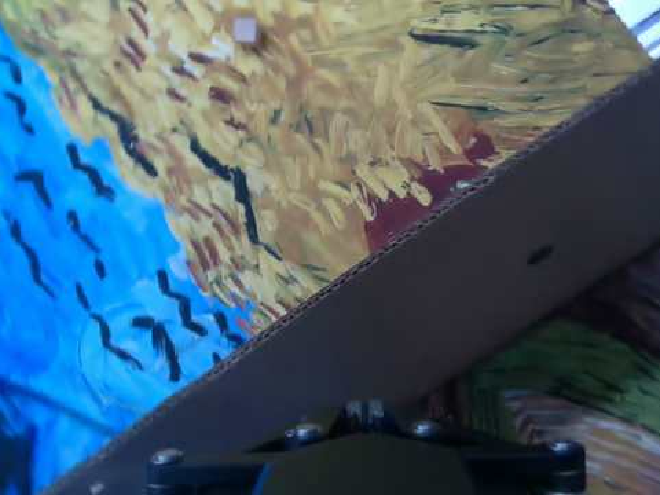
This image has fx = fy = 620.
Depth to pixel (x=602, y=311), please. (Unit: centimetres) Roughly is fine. 52 centimeters.
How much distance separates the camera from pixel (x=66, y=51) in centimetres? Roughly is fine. 59 centimeters.
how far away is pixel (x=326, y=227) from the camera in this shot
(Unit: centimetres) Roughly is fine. 56 centimeters.
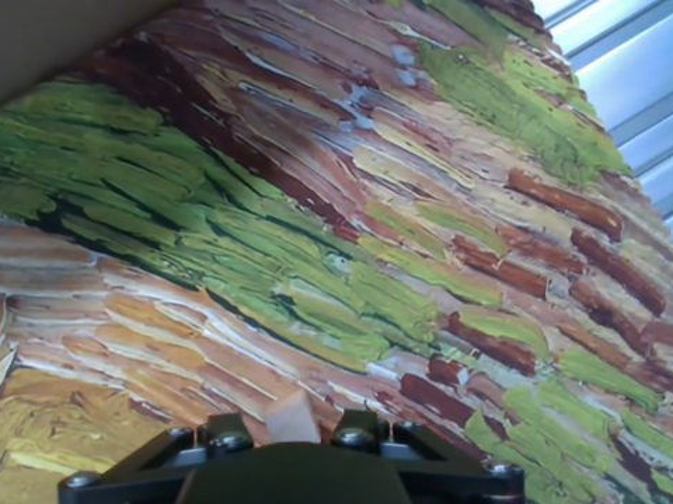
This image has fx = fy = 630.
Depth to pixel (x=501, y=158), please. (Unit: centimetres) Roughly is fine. 29 centimeters.
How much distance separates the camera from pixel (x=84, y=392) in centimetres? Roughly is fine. 28 centimeters.
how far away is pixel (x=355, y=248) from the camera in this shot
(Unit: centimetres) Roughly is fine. 29 centimeters.
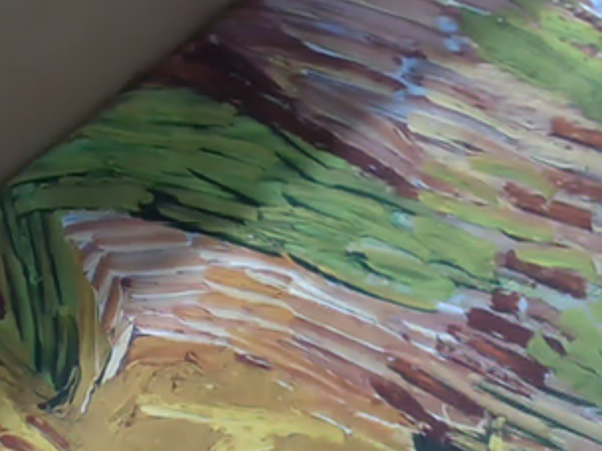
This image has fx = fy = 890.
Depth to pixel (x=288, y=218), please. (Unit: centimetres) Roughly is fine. 46 centimeters.
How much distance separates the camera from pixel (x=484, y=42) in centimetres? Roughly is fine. 47 centimeters.
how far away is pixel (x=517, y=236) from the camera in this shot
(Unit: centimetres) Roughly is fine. 47 centimeters.
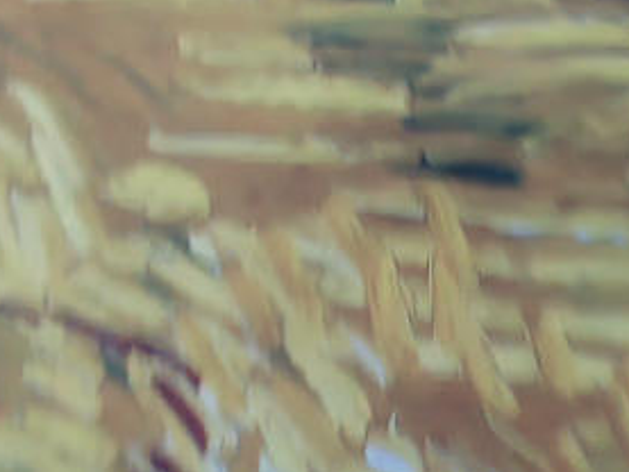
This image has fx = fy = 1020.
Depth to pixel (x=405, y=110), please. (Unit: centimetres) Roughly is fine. 38 centimeters.
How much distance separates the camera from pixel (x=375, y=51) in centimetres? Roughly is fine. 38 centimeters.
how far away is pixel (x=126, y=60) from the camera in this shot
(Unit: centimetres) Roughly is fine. 39 centimeters.
